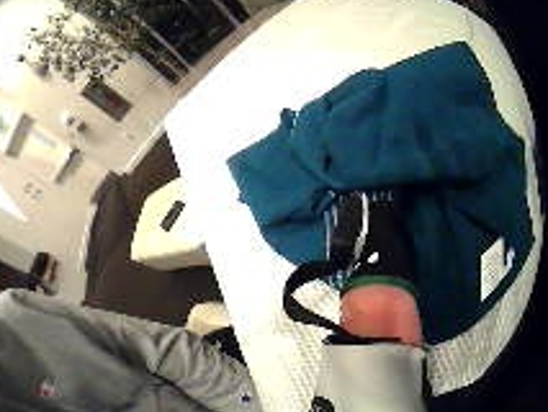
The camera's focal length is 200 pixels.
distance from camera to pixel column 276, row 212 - 0.19 m
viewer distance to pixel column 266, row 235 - 0.19 m
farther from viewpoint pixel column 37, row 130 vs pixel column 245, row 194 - pixel column 37, row 130
